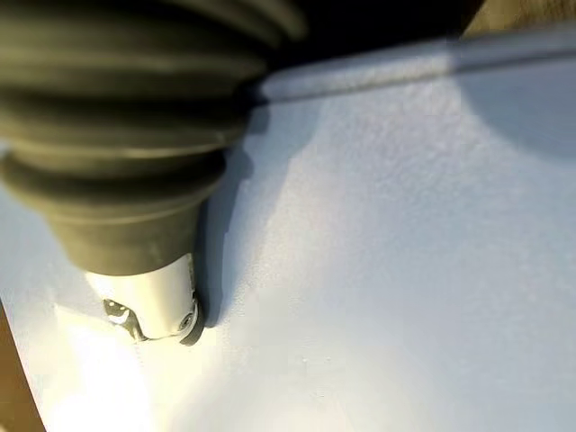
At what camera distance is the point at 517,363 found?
96mm

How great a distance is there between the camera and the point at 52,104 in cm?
6.8

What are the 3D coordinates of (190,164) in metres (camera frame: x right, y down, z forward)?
(-0.027, -0.021, 0.091)

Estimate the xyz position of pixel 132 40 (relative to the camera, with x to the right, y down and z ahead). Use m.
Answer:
(-0.031, -0.042, 0.063)

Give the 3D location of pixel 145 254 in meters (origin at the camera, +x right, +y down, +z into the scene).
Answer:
(-0.047, 0.009, 0.102)

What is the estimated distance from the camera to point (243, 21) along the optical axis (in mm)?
75

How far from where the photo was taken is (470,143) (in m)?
0.076

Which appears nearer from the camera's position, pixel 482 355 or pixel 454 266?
pixel 454 266

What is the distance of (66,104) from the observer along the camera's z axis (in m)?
0.068

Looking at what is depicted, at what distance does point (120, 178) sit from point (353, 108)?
0.232 ft

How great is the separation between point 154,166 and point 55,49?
0.033 metres

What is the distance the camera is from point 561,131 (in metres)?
0.065

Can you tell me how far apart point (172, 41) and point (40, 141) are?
4.2 cm

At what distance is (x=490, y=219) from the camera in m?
0.081

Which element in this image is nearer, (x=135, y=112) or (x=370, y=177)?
(x=135, y=112)

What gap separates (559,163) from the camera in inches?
2.64

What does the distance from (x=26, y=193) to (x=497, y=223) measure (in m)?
0.139

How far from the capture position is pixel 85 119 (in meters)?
0.069

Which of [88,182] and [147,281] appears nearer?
[88,182]

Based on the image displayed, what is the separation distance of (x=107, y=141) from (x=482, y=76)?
0.308 feet

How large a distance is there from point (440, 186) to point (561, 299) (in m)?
0.043
